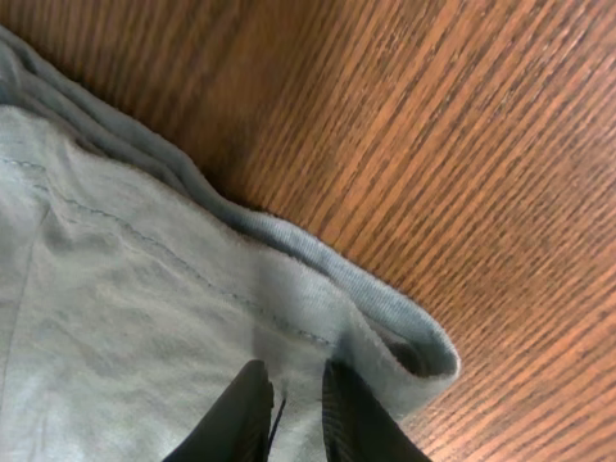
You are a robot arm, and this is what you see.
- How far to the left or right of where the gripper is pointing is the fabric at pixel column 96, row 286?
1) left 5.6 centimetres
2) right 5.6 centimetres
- 1
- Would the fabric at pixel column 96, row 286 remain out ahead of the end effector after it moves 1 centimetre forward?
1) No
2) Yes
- 2
